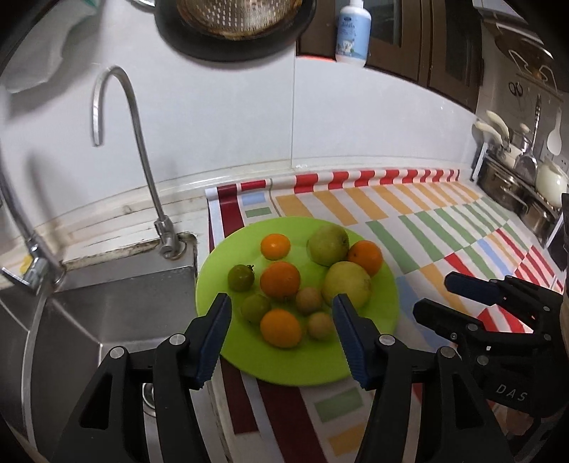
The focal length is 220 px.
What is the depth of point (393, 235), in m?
0.32
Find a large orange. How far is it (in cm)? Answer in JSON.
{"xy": [280, 280], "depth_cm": 20.8}
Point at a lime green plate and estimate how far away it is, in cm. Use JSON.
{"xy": [384, 310], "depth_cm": 20.2}
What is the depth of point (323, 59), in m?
0.27
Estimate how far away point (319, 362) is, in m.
0.17
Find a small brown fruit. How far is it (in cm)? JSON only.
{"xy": [320, 325], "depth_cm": 18.0}
